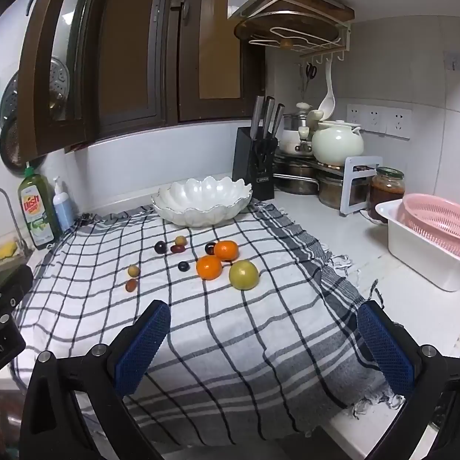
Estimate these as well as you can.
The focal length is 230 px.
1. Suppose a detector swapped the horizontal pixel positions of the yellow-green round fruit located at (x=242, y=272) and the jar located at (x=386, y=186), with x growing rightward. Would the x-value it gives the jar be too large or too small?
too small
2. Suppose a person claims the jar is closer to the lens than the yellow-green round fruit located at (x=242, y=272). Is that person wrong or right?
wrong
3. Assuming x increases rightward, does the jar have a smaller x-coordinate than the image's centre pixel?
no
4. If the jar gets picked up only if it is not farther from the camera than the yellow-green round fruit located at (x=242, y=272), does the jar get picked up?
no
